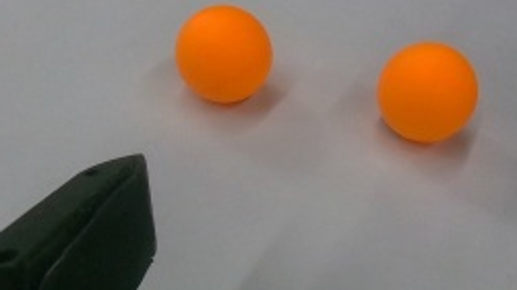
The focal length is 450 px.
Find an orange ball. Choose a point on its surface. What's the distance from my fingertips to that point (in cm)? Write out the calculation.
Where the fingertips would meet: at (355, 173), depth ≈ 11.4 cm
Orange ball: at (224, 42), depth ≈ 17.3 cm
Forward = object depth - fingertip depth = 17.3 - 11.4 = 5.9 cm
Right of the fingertips ≈ -4.5 cm
Down from the fingertips ≈ -4.6 cm
Straight-line distance = √(forward² + right² + down²) = √(5.9² + (-4.5)² + (-4.6)²) = 8.7 cm
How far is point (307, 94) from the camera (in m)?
0.208
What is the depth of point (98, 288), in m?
0.070
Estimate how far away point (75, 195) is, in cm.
7.1
